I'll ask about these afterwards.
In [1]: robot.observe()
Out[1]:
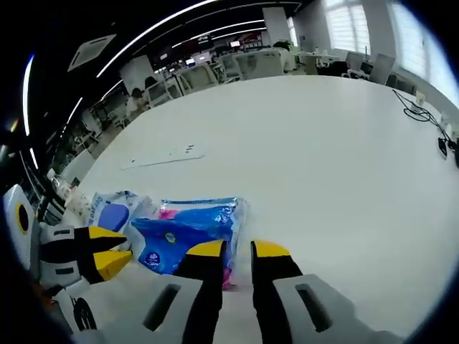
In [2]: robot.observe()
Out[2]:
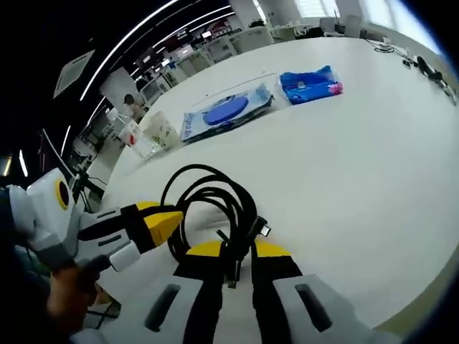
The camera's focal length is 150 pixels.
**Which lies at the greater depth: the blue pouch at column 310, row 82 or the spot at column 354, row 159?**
the blue pouch at column 310, row 82

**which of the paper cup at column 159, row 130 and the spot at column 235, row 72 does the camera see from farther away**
the spot at column 235, row 72

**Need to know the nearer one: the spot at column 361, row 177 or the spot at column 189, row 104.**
the spot at column 361, row 177

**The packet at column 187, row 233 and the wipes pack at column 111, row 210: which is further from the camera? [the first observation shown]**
the wipes pack

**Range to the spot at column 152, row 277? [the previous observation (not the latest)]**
roughly 13.9 centimetres

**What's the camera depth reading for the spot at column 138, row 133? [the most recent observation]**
roughly 32.6 centimetres

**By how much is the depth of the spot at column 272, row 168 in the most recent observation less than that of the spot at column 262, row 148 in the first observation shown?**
5.8 centimetres

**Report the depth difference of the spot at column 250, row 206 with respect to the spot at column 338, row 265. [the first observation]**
roughly 7.8 centimetres

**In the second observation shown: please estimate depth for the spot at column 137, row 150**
roughly 34.6 centimetres

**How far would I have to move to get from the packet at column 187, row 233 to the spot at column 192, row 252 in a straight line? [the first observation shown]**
roughly 7.7 centimetres

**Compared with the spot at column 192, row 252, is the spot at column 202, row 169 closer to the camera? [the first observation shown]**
no

